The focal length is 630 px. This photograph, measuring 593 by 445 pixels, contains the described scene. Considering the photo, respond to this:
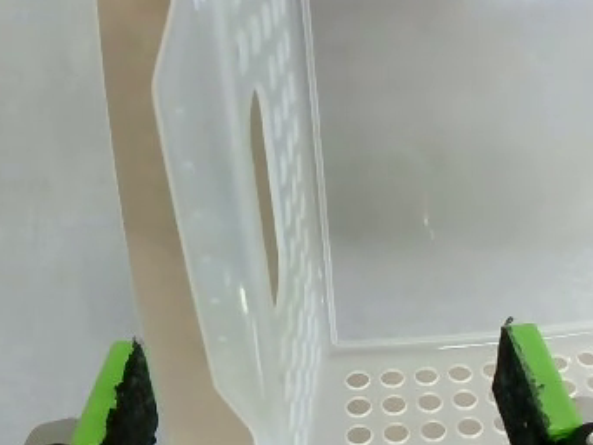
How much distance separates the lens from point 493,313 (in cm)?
21.5

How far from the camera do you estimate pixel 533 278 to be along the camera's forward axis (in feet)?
0.678

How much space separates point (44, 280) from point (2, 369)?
0.094m

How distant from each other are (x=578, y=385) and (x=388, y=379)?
0.220ft

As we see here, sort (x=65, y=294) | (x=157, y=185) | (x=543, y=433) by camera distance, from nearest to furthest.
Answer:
(x=543, y=433) < (x=157, y=185) < (x=65, y=294)

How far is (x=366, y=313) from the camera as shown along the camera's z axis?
0.218 m

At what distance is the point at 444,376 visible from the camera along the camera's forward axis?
0.701 feet

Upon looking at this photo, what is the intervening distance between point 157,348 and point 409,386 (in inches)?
3.75

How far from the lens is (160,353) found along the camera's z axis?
236mm

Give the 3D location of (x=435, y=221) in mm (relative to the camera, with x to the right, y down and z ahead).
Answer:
(44, 0, 197)

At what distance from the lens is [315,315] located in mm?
208

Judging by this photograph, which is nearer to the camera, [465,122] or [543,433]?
[543,433]

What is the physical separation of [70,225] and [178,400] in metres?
0.083

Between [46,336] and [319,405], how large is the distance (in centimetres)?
15.2

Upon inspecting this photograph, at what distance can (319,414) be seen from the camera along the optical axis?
205 millimetres

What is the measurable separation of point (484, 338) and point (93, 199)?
0.155 meters

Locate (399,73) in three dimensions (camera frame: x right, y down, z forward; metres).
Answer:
(0.029, -0.042, 0.173)

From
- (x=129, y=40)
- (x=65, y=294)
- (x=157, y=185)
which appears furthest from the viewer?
(x=65, y=294)

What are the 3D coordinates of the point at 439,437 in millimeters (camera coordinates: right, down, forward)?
(46, 70, 194)

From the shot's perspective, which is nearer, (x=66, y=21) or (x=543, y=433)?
(x=543, y=433)

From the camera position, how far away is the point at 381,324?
22.0 centimetres

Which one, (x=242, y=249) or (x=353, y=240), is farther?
(x=353, y=240)

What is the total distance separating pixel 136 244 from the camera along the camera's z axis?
0.210 metres
